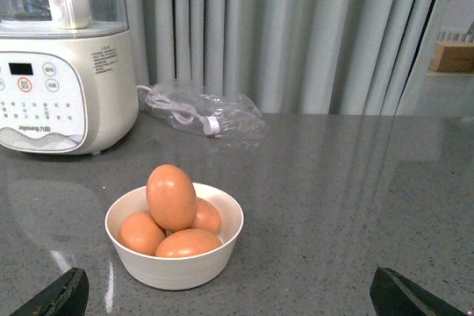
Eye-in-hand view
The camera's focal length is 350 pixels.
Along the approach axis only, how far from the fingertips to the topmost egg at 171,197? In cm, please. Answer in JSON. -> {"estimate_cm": 17.5}
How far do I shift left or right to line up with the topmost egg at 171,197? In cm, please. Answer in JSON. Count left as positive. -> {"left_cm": 2.8}
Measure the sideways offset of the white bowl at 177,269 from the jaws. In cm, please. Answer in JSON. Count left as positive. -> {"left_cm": 2.1}
